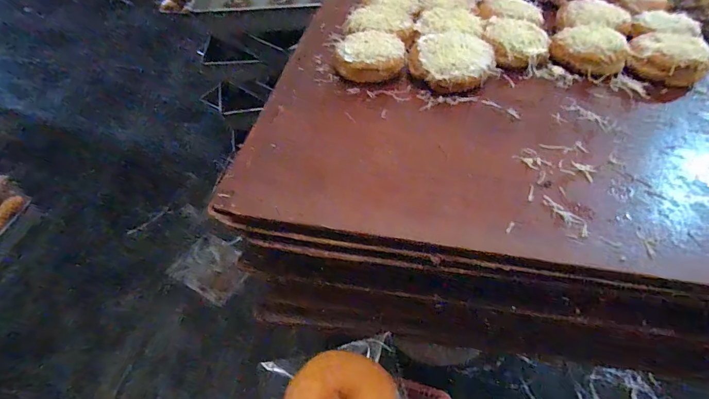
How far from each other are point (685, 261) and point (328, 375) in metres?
0.31

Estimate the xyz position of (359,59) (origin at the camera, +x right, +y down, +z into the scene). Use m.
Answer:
(0.006, -0.167, 0.458)

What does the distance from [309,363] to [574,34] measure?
525 millimetres

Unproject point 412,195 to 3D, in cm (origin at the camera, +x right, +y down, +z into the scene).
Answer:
(5.6, -0.4, 37.4)

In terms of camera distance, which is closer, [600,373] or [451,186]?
[451,186]

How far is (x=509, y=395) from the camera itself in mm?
734

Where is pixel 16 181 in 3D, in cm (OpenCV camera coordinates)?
(-86.2, -4.7, 98.0)

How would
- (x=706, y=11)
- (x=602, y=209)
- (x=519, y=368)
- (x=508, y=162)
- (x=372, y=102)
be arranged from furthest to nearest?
(x=706, y=11) > (x=519, y=368) > (x=372, y=102) > (x=508, y=162) > (x=602, y=209)

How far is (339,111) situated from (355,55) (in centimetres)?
8.0

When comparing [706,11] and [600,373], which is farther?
[706,11]

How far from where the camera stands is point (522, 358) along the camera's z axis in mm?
768

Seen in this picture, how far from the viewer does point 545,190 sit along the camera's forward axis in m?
0.36

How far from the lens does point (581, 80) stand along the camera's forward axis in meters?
0.50

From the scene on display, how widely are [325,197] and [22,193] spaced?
3.389 ft

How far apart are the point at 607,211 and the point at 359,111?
0.26 metres

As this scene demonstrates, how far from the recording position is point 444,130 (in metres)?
0.42

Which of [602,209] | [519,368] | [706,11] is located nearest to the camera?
[602,209]

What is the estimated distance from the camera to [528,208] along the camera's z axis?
34.4 cm

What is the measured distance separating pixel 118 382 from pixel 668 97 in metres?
1.05

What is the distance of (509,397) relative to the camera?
732mm

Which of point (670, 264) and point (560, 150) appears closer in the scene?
point (670, 264)

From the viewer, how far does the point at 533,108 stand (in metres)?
0.45

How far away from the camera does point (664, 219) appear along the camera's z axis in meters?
0.34
